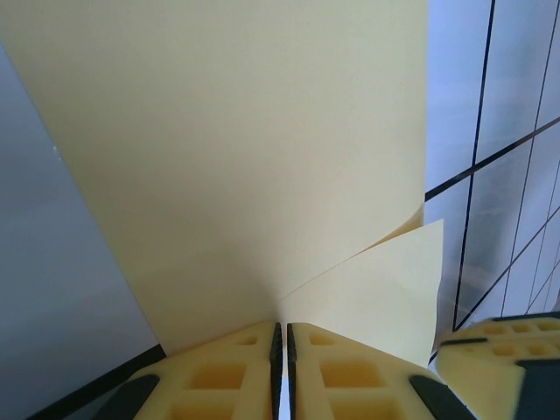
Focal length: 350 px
Prompt: distance camera the surface at (261, 96)
Response: Around 75 mm.

Prompt: Quick check: how far is the surface at (179, 247) from the pale yellow paper at (246, 157)?
Response: About 24 mm, straight-line.

Prompt: Taking depth into account, what's the distance between the surface at (424, 346) and the surface at (283, 239)?
Response: 129 mm

Prompt: What depth would a depth sensor at the camera report for the pale yellow paper at (246, 157)?
Response: It's 76 mm away.

Prompt: Estimate how far from the lens the surface at (268, 217) is.
Response: Looks like 84 mm.

